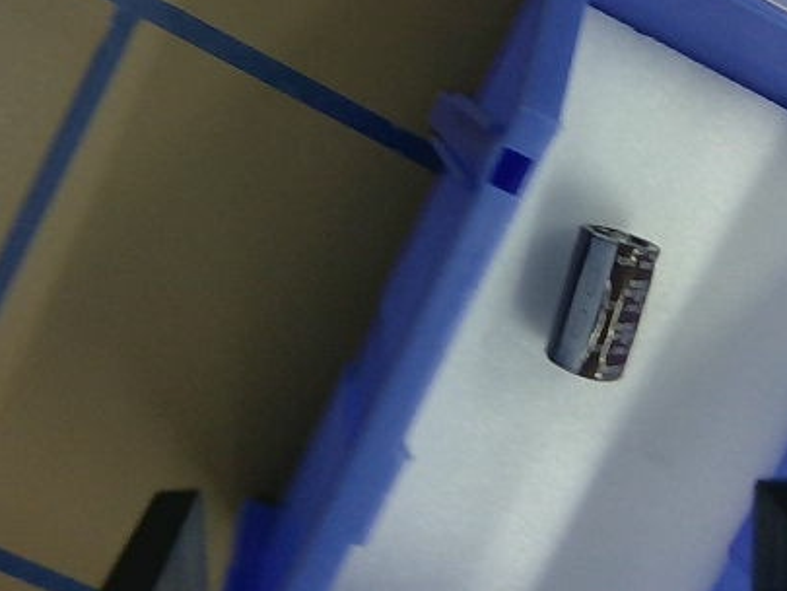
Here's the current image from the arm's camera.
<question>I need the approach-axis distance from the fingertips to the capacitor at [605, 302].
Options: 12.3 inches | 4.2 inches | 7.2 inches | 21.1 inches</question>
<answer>7.2 inches</answer>
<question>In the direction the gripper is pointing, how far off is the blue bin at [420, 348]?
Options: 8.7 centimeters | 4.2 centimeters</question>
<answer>8.7 centimeters</answer>
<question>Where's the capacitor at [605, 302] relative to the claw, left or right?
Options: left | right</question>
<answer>right</answer>
